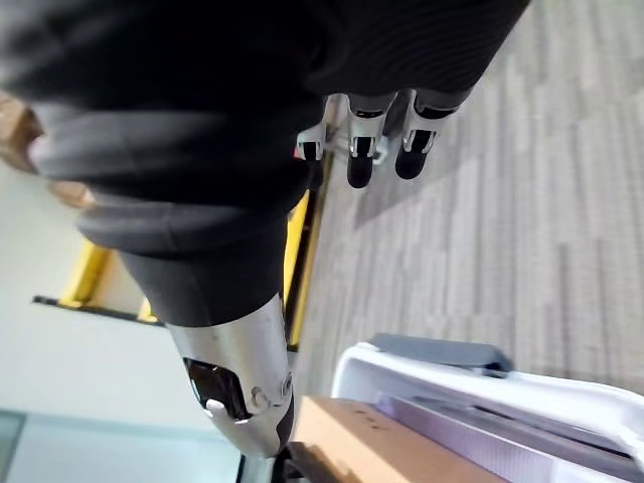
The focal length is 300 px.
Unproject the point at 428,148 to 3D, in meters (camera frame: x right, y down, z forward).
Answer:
(0.065, -0.060, 0.173)

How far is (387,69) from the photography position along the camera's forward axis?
7.8cm

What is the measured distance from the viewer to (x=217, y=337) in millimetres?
70

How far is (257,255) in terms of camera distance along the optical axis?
0.213 ft

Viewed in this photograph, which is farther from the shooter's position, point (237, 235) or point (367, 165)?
point (367, 165)

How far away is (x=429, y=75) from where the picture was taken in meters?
0.082

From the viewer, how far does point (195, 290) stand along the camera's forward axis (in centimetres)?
6.3

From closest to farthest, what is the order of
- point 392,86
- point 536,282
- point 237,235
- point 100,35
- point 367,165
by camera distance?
point 100,35
point 237,235
point 392,86
point 367,165
point 536,282

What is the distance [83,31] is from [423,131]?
144 mm

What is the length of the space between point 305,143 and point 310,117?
10.6 cm

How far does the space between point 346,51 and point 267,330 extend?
0.212 feet

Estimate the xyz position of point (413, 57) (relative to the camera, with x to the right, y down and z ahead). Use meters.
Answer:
(0.024, -0.047, 0.073)

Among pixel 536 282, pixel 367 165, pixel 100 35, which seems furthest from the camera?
pixel 536 282

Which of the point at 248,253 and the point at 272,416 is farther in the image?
the point at 272,416

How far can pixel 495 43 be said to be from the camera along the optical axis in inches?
3.00

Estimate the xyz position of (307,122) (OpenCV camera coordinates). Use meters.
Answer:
(-0.001, -0.025, 0.057)

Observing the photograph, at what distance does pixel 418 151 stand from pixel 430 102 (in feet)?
0.167

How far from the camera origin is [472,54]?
0.076 m

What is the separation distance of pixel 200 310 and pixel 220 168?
0.032m

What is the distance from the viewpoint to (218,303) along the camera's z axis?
66 millimetres

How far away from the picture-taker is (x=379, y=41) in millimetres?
67

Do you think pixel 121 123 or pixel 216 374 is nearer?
pixel 121 123

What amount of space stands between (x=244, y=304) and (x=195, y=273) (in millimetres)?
14
